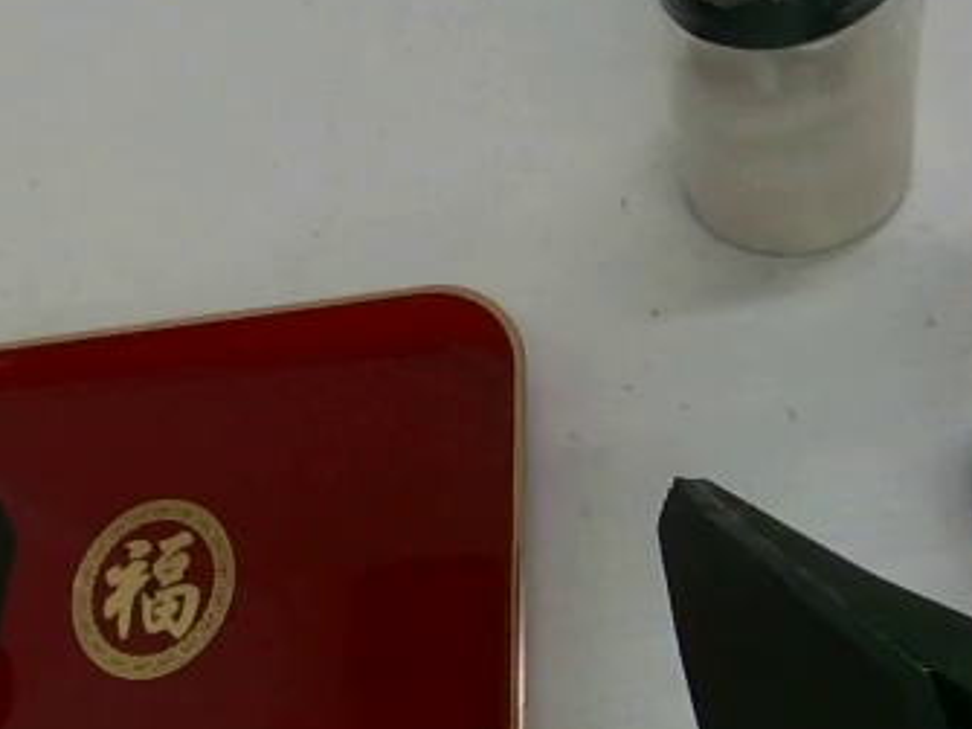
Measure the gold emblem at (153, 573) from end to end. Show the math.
Actual size ≈ 5.4 cm
Edge pixels: (153, 503), (153, 678)
Size in pixels = 678 − 503 = 175 px
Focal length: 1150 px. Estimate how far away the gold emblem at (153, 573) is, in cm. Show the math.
Depth = focal length × actual size ÷ size in pixels = 1150 × 5.4 ÷ 175 = 35.5 cm
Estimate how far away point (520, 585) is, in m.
0.288
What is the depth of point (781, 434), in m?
0.302
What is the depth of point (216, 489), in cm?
35.3
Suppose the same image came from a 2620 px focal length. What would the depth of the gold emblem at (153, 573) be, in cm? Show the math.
Depth = focal length × actual size ÷ size in pixels = 2620 × 5.4 ÷ 175 = 80.8 cm
